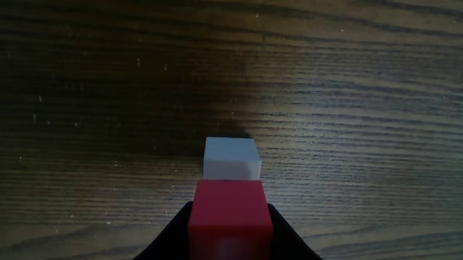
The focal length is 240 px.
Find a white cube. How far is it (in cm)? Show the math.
Location: (232, 159)
Endpoints: (204, 158), (260, 158)
Size in pixels = 260 - 204 = 56 px
Real size: about 2.5 cm
Depth = focal length * real size / size in pixels = 240 * 2.5 / 56 = 10.7 cm
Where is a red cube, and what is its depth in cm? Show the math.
Location: (230, 228)
Endpoints: (189, 219), (270, 219)
Size in pixels = 270 - 189 = 81 px
Real size: about 2.6 cm
Depth = focal length * real size / size in pixels = 240 * 2.6 / 81 = 7.7 cm
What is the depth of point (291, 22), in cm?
11.0
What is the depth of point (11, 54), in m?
0.110
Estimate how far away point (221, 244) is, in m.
0.074
